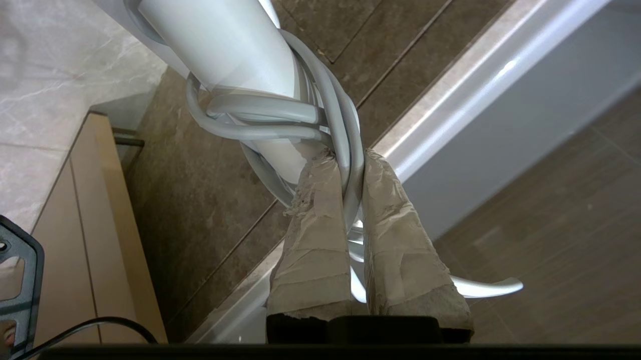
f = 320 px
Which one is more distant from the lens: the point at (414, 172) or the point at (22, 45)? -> point at (22, 45)
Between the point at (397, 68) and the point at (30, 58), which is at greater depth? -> point at (30, 58)
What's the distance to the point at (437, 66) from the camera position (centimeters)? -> 38.0
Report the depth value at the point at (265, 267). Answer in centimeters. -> 54.1
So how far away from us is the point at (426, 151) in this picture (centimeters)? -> 46.5
